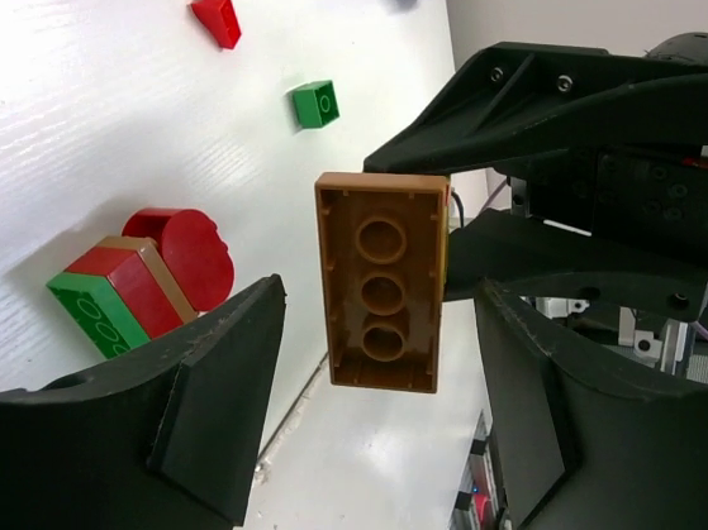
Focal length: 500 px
Question: Are your fingers closer to the red lego near [213, 8] or the green brick near [314, 99]? Reply in plain English.
Answer: The red lego is nearer.

